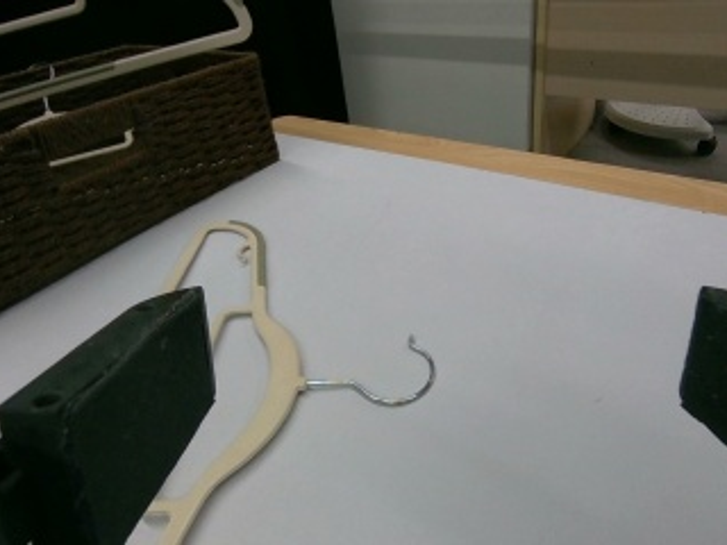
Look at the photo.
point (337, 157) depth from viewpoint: 56.9 cm
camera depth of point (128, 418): 7.0 cm
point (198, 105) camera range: 49.1 cm
